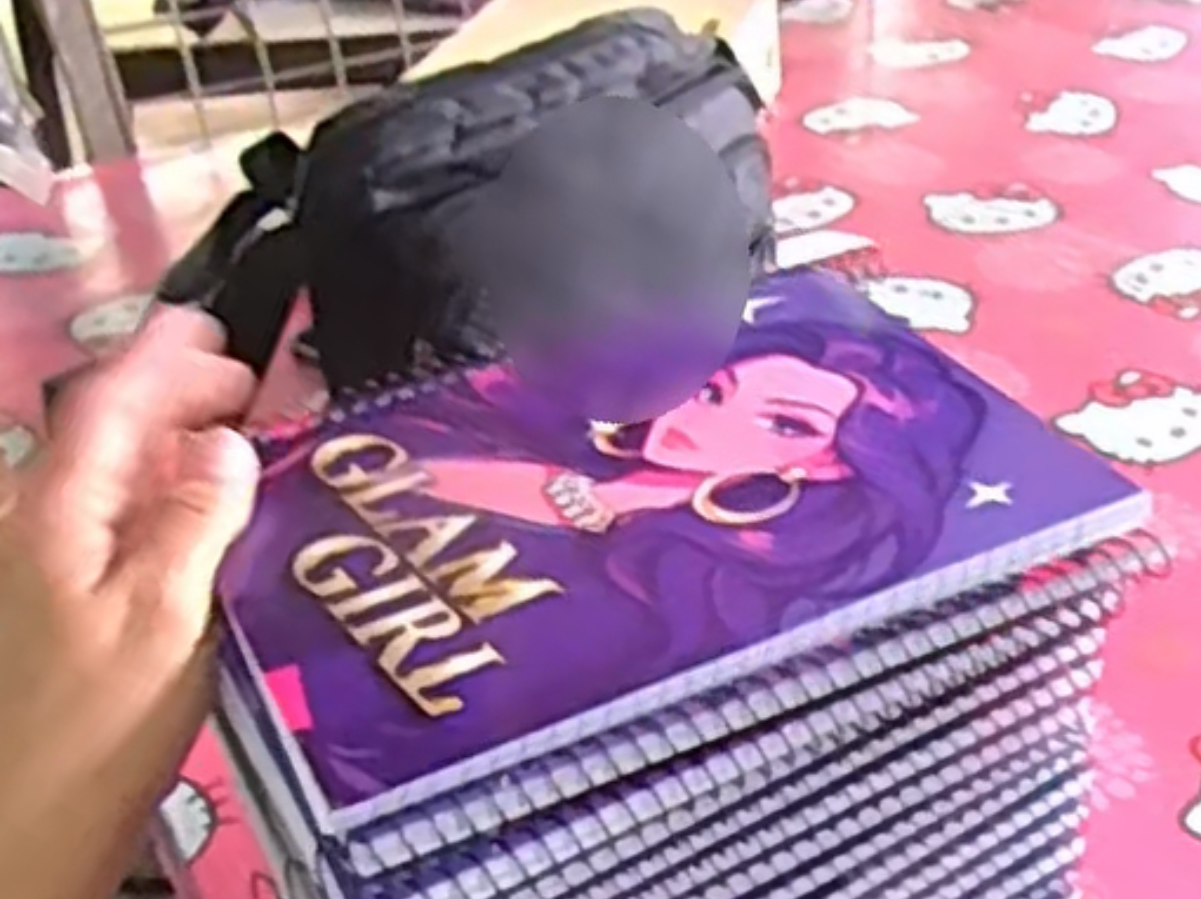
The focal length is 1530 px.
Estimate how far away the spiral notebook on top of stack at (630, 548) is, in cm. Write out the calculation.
Edges: (231, 669), (981, 379)
Real size ≈ 19.6 cm
Size in pixels = √((981 - 231)² + (669 - 379)²) = 804 px
Depth = focal length × real size / size in pixels = 1530 × 19.6 / 804 = 37.3 cm
